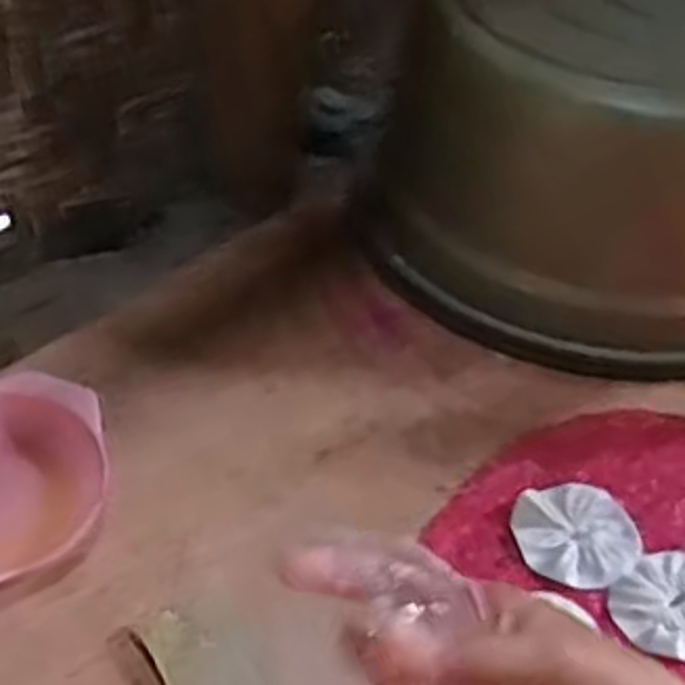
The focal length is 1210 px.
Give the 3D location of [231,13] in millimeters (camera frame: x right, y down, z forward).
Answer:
(-92, -269, 1007)

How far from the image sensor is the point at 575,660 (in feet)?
1.211

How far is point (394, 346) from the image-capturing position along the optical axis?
87.4 centimetres

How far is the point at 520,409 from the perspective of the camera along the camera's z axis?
84.3 cm

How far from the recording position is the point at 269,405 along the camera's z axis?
822 millimetres

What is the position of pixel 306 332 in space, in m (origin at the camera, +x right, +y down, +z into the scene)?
(-0.026, -0.007, 0.877)

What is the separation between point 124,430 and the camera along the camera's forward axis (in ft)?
2.603

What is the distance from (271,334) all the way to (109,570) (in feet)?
0.756

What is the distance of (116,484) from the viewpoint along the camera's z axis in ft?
2.486

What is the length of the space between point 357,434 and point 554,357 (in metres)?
0.164

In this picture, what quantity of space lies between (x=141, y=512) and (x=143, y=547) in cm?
2.7

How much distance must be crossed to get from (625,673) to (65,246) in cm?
78.9

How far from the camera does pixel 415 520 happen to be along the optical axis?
0.757 metres

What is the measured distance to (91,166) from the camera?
105.3 cm

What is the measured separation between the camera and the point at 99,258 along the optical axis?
1143 millimetres

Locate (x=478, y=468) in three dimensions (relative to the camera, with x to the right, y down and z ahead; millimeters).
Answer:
(88, 82, 779)
